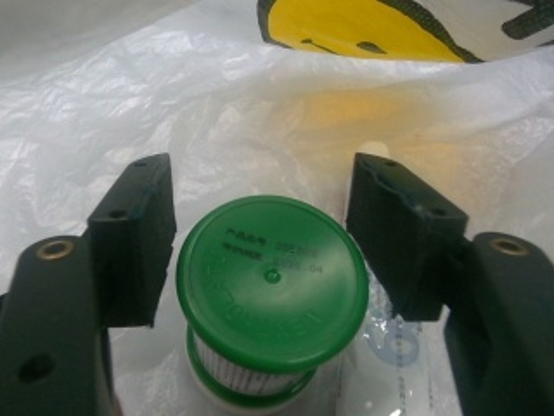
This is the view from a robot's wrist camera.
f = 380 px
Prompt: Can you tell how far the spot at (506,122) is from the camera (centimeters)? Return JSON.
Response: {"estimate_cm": 19.0}

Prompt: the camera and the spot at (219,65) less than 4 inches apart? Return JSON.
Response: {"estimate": false}

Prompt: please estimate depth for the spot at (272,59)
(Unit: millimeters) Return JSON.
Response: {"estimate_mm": 199}

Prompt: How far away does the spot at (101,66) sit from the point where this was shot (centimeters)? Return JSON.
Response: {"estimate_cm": 17.8}

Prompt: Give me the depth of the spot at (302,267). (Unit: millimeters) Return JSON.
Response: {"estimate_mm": 74}

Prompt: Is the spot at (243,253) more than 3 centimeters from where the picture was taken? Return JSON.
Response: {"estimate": true}

